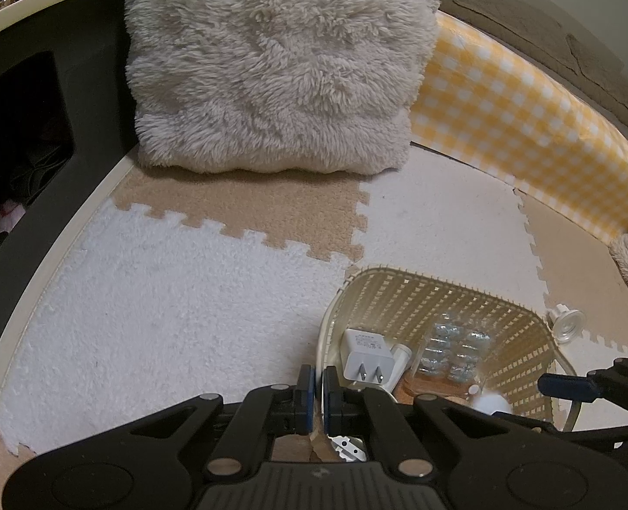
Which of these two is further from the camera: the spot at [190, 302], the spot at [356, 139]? spot at [356, 139]
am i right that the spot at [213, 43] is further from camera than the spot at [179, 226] no
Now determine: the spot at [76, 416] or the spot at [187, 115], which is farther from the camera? spot at [187, 115]
